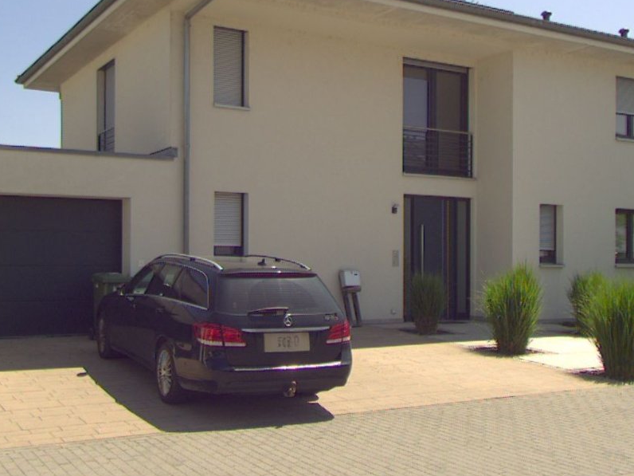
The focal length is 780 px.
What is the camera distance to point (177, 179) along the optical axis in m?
13.5

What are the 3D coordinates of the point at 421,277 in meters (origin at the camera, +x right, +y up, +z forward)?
(1.87, -0.69, 14.55)

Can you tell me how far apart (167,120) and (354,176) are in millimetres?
4015

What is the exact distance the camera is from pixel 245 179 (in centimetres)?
1425

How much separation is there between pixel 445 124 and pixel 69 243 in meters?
9.05

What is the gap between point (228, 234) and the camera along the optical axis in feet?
46.7

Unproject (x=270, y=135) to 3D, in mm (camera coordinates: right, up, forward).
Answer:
(-887, 1820, 14554)

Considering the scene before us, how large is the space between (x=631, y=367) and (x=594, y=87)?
8517 mm

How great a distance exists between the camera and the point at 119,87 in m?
15.3

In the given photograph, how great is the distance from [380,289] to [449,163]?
3688mm

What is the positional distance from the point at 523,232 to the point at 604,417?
346 inches

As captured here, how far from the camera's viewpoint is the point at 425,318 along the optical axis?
14.5 meters

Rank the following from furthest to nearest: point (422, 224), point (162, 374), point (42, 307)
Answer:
point (422, 224) → point (42, 307) → point (162, 374)

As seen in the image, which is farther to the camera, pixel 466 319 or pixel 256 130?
pixel 466 319

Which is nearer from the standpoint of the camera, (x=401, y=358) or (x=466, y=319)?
(x=401, y=358)

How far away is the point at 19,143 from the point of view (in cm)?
1196

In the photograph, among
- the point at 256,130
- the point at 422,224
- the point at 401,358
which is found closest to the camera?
the point at 401,358

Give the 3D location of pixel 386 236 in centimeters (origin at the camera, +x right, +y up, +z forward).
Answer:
(137, 3, 1605)

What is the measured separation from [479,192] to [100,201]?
322 inches

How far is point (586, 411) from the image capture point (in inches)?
337

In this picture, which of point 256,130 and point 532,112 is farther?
point 532,112

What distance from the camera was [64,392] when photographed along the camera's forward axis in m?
8.34

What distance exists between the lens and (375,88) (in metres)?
16.0
